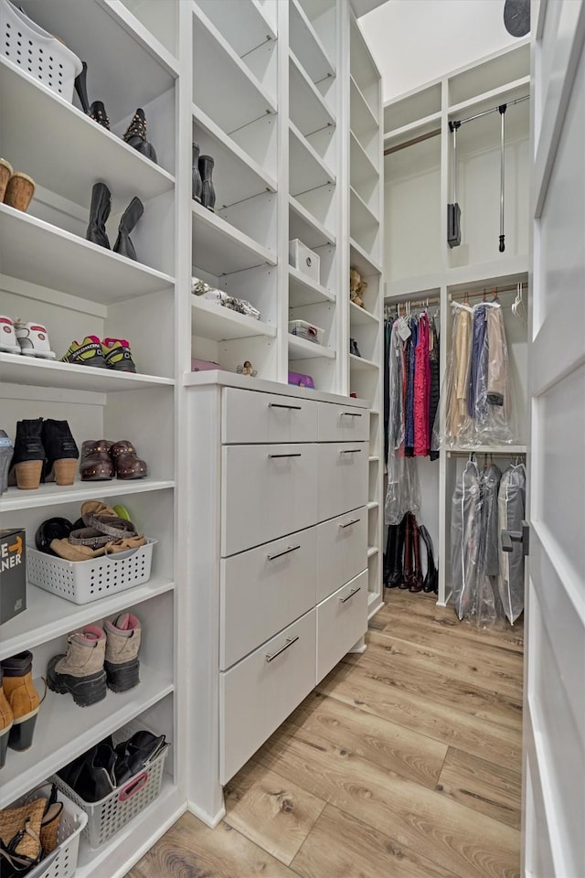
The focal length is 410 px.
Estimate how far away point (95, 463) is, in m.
1.124
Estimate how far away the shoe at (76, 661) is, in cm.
105.0
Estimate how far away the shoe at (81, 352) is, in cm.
102.8
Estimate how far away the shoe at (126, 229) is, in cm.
111.5
